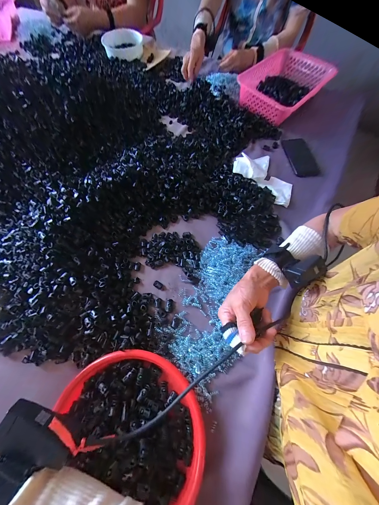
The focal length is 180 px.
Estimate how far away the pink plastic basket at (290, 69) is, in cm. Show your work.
Edges: (249, 110), (313, 56)
Real size ≈ 28.7 cm
Size in the image = √((313 − 249)² + (110 − 56)²) = 84 px
Depth = focal length × real size / size in the image = 180 × 28.7 / 84 = 61.5 cm
